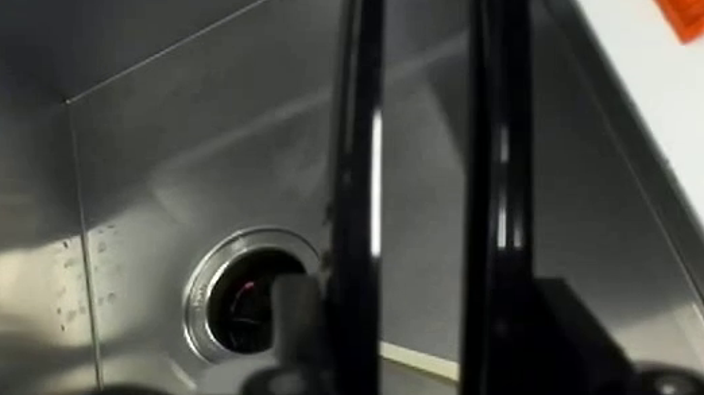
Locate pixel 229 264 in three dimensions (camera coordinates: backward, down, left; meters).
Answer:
(-0.783, 0.054, 0.098)

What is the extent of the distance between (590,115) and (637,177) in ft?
0.21

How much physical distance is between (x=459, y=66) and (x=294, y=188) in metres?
0.16

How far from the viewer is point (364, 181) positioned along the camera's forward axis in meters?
0.16

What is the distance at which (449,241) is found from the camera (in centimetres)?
71.2

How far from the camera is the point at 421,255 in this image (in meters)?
0.72

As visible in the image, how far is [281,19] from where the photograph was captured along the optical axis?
0.89 metres

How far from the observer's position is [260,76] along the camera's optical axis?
34.31 inches

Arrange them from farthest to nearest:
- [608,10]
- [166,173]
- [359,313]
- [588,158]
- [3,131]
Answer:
[166,173] → [3,131] → [588,158] → [608,10] → [359,313]

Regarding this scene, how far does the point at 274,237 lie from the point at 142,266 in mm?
122

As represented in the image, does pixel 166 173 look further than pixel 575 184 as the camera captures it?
Yes

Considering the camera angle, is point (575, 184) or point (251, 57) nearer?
point (575, 184)

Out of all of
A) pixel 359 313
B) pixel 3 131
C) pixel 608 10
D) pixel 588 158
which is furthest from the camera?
pixel 3 131

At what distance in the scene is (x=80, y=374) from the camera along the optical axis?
2.427 ft

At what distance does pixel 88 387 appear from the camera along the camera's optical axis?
745mm

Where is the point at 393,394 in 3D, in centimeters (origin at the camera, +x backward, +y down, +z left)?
(-67.1, 13.4, -2.7)

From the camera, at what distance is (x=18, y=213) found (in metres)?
0.75

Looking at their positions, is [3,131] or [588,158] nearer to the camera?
[588,158]

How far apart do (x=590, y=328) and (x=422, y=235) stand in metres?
0.57

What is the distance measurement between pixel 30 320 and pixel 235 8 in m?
0.36

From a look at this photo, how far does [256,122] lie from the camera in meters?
0.85

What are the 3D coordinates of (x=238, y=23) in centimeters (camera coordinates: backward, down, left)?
(-90.9, -15.9, 10.6)

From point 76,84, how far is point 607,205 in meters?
0.51
